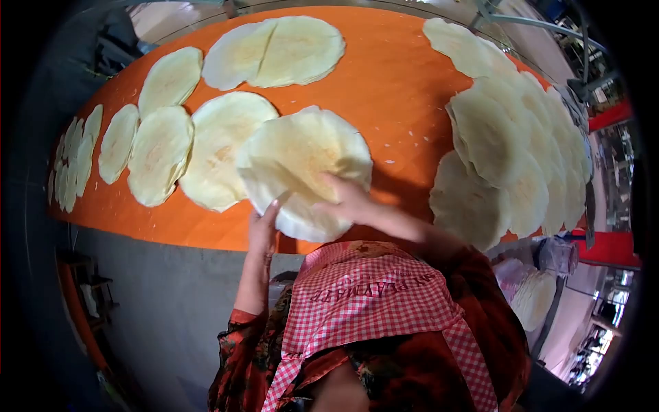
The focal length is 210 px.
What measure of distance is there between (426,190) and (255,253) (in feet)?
1.670

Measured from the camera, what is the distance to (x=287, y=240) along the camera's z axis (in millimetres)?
565

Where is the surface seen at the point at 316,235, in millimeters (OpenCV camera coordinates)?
(-23, 64, 477)

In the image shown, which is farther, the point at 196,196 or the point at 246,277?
the point at 196,196

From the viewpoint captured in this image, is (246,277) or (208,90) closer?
(246,277)

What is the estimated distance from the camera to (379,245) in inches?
17.41

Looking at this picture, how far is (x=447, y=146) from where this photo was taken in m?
0.604

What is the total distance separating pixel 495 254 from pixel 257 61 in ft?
7.323

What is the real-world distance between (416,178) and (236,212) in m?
0.540

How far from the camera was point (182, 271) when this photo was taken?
1.408 meters

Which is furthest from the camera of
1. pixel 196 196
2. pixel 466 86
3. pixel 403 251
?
pixel 466 86

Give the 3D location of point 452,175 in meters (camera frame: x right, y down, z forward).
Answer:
(0.407, -0.103, 0.585)

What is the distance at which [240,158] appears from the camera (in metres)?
0.498

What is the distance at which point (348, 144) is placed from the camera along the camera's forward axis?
1.900ft

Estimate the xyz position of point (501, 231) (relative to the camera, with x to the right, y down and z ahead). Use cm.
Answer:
(66.5, 9.2, 59.1)

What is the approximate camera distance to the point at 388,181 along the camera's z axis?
23.07 inches

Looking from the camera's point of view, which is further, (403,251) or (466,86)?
(466,86)

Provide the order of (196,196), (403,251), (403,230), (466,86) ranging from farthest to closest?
(466,86), (196,196), (403,251), (403,230)

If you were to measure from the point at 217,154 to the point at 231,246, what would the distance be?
282 mm

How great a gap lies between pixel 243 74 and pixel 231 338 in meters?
0.744

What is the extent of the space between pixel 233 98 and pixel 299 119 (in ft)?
0.801

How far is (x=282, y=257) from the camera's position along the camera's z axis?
1337 millimetres

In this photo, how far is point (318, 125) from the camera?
0.583m
